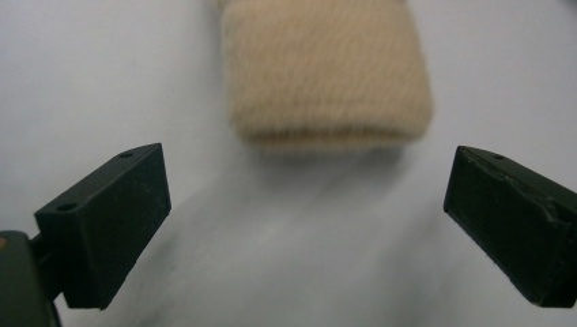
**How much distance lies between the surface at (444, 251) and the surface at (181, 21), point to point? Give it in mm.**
159 mm.

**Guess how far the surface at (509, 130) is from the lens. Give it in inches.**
5.5 in.

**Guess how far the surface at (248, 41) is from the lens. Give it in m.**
0.090 m.

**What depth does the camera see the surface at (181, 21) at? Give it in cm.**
14.7 cm.

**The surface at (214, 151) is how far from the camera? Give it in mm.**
122 mm.

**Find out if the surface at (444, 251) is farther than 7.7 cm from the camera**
Yep.

